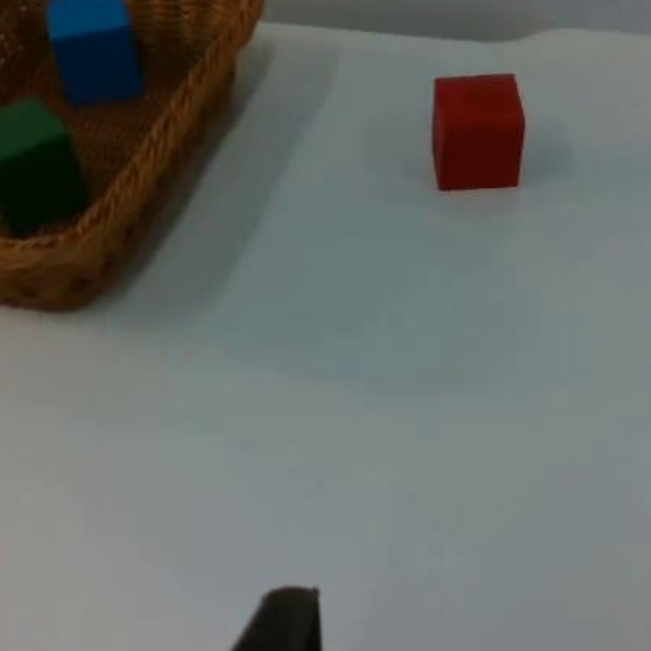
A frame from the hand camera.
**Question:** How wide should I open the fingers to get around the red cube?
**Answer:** About 5.4 cm, judging by the image.

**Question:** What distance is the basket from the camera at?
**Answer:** Depth: 49.0 cm.

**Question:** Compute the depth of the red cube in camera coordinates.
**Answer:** 57.1 cm or so.

